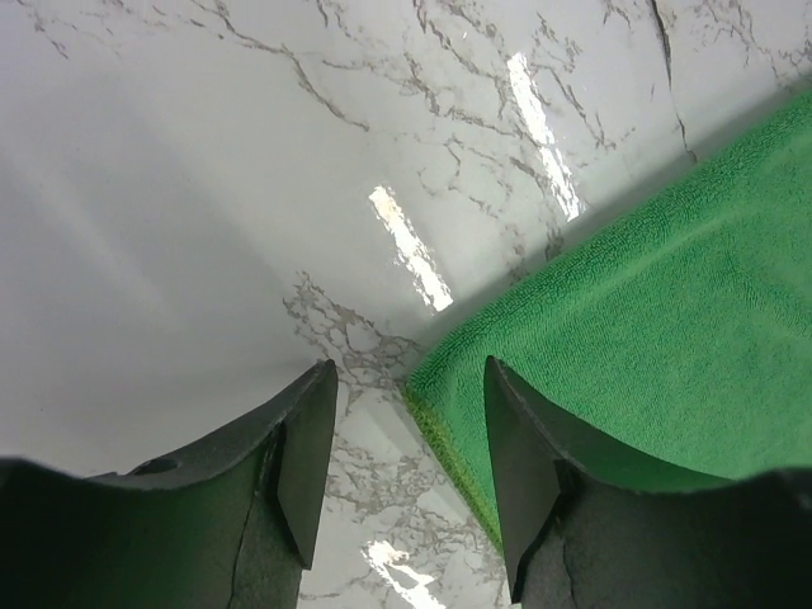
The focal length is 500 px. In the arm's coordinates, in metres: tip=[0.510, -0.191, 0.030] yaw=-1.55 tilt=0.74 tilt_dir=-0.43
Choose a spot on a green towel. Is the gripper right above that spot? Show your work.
Green towel: at (666, 330)
Going straight down, the gripper lands at: (391, 353)
Offset right in the picture ≈ 0.117 m
Offset up in the picture ≈ -0.004 m
Picture right, in the arm's axes = (cos(yaw), sin(yaw)) = (cos(-1.55), sin(-1.55)) = (0.021, -1.000)
Picture up, in the arm's axes = (-sin(yaw), cos(yaw)) = (1.000, 0.021)
Move = offset right × picture right + offset up × picture up = 0.117 × (0.021, -1.000) + (-0.004) × (1.000, 0.021) = (-0.002, -0.117) m
New position = tip + move = (0.510, -0.191) + (-0.002, -0.117) = (0.508, -0.308) m
Distance to move = √((-0.002)² + (-0.117)²) = 0.117 m
Lined up (within 0.02 m)? 0.117 ≥ 0.02, so no
